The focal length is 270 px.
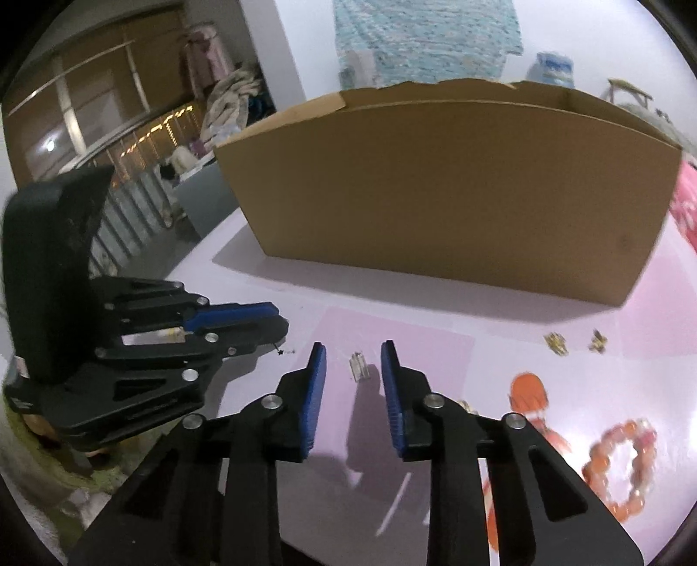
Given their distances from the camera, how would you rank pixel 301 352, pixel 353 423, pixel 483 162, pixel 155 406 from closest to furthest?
pixel 155 406, pixel 483 162, pixel 353 423, pixel 301 352

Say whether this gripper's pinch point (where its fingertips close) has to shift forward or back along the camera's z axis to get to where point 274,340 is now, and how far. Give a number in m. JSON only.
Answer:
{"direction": "forward", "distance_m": 0.025}

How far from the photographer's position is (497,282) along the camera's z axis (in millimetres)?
150

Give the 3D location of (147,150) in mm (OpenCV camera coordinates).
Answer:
(-1813, -1178, 1560)

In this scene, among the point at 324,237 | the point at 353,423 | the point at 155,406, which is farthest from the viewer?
the point at 324,237

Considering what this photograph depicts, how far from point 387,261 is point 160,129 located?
259.7 centimetres

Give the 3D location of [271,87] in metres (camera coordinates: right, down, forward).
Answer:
(-0.561, -1.310, 1.347)

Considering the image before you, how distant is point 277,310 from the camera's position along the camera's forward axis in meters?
0.166

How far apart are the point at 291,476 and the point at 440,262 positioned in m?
0.147

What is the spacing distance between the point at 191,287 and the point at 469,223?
26.0cm

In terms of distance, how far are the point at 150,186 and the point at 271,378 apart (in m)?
2.517

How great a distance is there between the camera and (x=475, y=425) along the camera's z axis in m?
0.067

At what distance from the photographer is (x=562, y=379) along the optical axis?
0.336 ft

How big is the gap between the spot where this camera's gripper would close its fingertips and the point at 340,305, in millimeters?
54

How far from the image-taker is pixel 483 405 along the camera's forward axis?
10.9 cm

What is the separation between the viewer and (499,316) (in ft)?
0.461

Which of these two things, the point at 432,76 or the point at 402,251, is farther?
the point at 432,76

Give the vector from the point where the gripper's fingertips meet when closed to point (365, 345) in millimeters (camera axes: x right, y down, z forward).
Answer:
(4, -3, 22)

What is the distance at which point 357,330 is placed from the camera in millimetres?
160

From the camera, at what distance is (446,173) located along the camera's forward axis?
11.3cm

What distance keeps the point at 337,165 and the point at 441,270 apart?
0.294 ft

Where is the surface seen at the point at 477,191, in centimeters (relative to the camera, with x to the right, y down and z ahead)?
(5.7, -4.5, 11.3)

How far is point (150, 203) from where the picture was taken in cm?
176.6

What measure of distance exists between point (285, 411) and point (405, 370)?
4.6cm

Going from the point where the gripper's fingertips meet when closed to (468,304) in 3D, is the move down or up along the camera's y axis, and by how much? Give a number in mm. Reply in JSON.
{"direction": "up", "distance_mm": 26}

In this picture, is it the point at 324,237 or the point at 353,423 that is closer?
the point at 353,423
